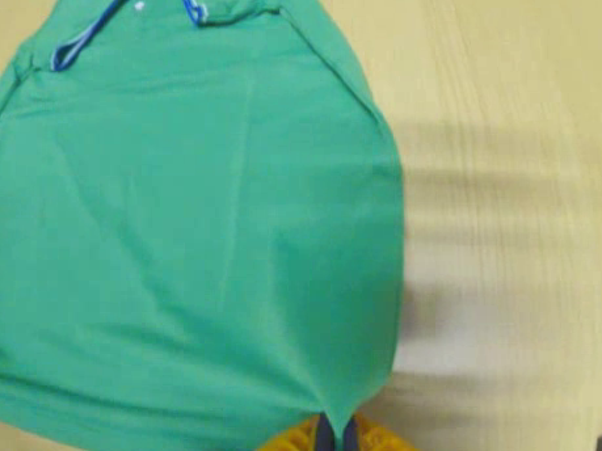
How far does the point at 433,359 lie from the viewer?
7.82 inches

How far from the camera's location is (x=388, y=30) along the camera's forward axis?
265 millimetres

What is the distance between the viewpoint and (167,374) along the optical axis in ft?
0.70

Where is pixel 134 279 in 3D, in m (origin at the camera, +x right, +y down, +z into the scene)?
(-0.099, 0.036, 0.236)

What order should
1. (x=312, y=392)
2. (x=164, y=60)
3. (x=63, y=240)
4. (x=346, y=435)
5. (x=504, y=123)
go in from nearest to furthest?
1. (x=346, y=435)
2. (x=312, y=392)
3. (x=504, y=123)
4. (x=63, y=240)
5. (x=164, y=60)

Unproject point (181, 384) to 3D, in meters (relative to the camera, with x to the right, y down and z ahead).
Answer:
(-0.067, 0.097, 0.210)

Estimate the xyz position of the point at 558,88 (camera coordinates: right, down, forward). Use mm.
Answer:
(168, -106, 229)

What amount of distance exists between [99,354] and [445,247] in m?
0.21

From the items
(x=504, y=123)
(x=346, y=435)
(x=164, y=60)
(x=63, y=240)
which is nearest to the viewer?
(x=346, y=435)

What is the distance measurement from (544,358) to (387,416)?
91 mm

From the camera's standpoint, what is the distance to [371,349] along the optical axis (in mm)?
203

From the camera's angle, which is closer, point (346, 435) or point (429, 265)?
point (346, 435)

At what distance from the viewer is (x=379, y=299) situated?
0.21 meters

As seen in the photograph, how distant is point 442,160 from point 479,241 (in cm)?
5.7

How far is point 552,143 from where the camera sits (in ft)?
0.72

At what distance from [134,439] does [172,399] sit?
1.73 inches

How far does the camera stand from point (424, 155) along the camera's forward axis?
23.2cm

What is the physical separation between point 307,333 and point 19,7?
0.57 m

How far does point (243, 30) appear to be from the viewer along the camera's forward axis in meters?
0.28

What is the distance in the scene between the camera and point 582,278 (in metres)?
0.19

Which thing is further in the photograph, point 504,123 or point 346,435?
point 504,123

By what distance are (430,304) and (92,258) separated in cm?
20.3

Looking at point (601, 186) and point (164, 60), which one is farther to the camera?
point (164, 60)
